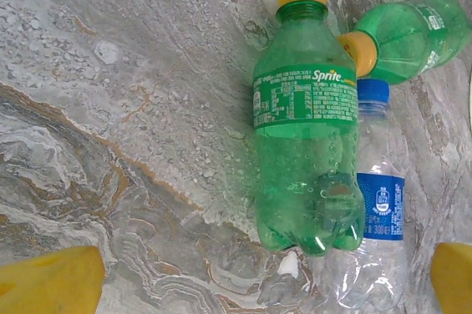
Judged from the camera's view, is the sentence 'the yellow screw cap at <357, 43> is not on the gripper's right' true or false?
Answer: false
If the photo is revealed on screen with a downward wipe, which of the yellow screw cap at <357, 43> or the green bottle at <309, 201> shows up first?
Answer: the yellow screw cap
